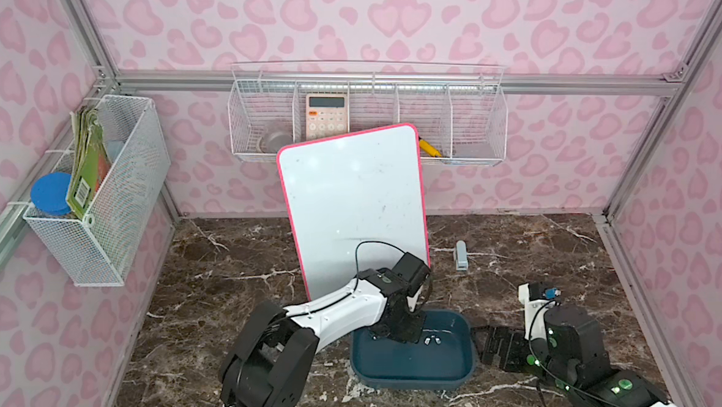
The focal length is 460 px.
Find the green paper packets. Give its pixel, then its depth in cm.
(97, 169), 74.7 cm
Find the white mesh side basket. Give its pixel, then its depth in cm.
(100, 248), 74.2 cm
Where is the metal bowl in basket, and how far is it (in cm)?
(269, 143), 94.7 cm
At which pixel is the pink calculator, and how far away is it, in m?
(326, 114), 0.961 m
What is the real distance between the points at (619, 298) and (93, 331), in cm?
114.6
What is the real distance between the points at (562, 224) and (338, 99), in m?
0.669
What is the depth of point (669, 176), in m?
1.056
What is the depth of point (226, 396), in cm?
57.3
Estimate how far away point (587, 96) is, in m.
1.023
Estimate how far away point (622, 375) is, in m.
0.588
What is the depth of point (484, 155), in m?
1.016
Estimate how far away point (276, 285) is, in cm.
109.4
